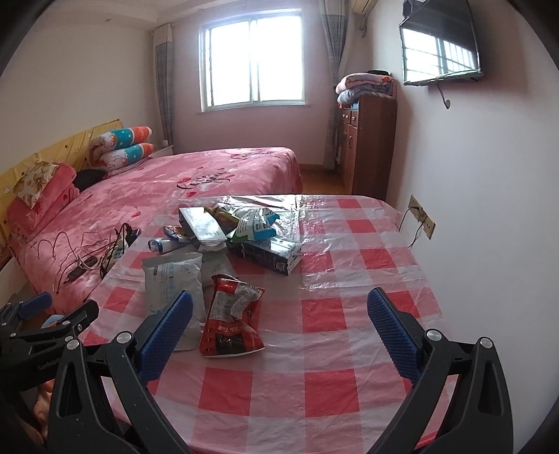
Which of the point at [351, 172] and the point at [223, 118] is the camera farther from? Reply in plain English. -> The point at [223, 118].
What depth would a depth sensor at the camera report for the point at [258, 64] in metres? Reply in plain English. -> The camera is 2.14 metres from the point at [258, 64].
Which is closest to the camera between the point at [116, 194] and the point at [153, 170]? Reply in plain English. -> Should be the point at [116, 194].
